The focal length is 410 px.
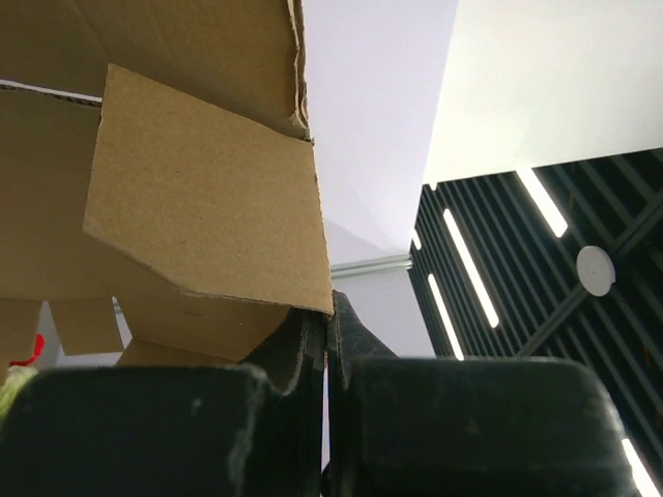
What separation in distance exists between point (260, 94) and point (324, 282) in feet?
0.181

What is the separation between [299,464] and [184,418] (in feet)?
0.142

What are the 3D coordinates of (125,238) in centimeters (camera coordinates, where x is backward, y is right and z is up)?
(-9.7, -5.0, 0.3)

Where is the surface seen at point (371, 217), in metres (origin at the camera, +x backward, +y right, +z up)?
(-0.960, 0.091, 0.077)

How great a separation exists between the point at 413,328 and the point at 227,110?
3.212ft

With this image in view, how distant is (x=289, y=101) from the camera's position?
0.113 metres

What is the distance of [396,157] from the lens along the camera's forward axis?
81.3 centimetres

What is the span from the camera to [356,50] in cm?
61.1

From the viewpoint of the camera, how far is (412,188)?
89.9cm

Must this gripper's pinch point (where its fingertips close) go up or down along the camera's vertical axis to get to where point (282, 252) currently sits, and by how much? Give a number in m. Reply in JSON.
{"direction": "up", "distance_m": 0.018}

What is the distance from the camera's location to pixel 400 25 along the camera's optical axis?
591 millimetres

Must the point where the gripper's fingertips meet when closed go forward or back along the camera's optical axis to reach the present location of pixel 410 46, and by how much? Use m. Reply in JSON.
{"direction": "forward", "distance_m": 0.472}

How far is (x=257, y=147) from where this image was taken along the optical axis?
0.118 metres

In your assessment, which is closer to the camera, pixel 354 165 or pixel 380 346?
pixel 380 346

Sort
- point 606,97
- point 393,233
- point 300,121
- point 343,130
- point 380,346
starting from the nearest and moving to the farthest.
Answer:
point 380,346 → point 300,121 → point 343,130 → point 606,97 → point 393,233

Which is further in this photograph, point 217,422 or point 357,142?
point 357,142

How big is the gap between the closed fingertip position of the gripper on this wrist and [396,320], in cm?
92.2

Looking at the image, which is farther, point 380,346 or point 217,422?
point 380,346

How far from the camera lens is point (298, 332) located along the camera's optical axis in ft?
0.327

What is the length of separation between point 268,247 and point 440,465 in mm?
87

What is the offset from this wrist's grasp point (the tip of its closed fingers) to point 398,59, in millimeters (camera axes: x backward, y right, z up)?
(-486, 107, 319)

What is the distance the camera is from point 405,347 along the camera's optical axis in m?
1.018

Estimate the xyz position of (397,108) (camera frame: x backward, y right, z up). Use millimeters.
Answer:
(-713, 114, 250)

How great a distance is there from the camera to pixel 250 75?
0.359ft

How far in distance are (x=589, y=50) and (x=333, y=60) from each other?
47.1cm

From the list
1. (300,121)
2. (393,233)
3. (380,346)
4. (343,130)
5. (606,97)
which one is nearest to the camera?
(380,346)

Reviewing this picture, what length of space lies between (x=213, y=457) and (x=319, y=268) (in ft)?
0.278
